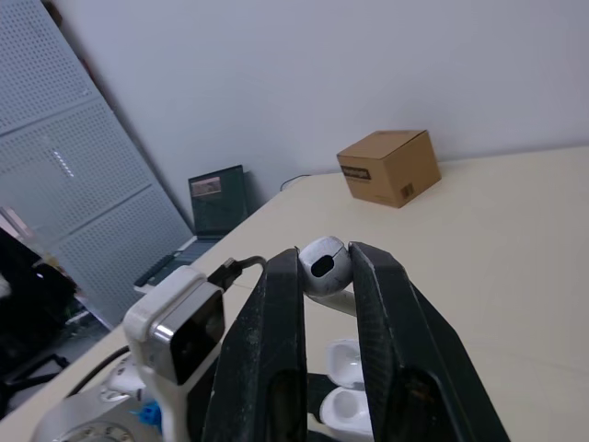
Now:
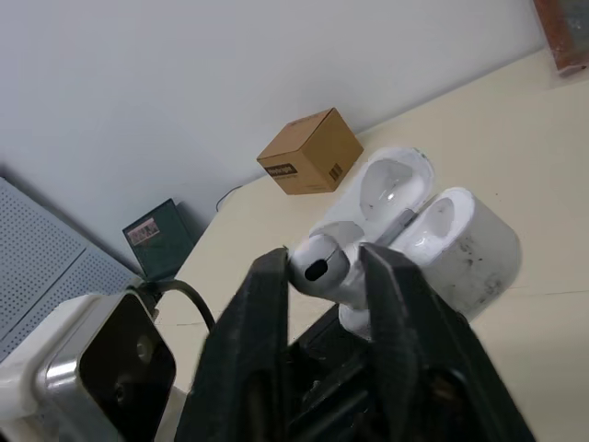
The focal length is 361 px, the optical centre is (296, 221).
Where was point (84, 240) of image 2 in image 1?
[152, 177]
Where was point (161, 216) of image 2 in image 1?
[227, 178]
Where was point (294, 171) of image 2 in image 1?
[369, 178]
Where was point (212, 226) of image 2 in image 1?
[271, 204]
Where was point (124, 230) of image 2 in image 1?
[190, 180]
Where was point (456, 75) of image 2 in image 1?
[561, 137]
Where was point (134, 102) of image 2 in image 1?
[242, 68]
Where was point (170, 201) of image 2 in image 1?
[240, 167]
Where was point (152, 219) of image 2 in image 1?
[218, 178]
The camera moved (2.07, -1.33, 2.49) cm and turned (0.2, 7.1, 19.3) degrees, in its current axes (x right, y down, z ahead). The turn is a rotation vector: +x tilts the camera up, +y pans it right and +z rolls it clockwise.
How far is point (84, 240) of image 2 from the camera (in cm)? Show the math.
In image 1: (152, 177)
Lens distortion: small
With the camera's turn undone = (152, 177) rotated by (-0.2, -7.1, -19.3) degrees = (91, 237)
Shift in x = 91 − 84 = 7 px, too small to triangulate
Depth ≈ 145.8 cm
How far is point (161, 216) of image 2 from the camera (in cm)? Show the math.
In image 1: (227, 178)
Lens distortion: small
With the camera's turn undone = (227, 178) rotated by (-0.2, -7.1, -19.3) degrees = (169, 212)
Shift in x = 169 − 161 = 8 px, too small to triangulate
Depth ≈ 112.0 cm
